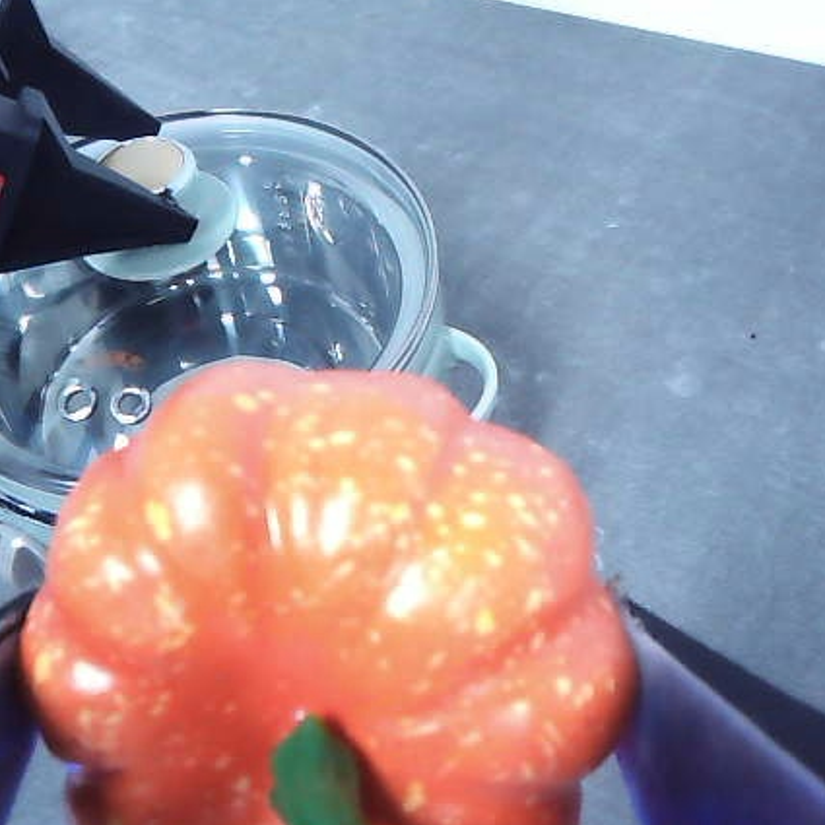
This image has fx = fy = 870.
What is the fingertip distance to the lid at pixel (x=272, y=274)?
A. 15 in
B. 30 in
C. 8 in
A.
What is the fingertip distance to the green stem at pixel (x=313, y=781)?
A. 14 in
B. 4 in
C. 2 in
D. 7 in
C.
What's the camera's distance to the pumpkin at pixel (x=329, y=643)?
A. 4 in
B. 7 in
A.
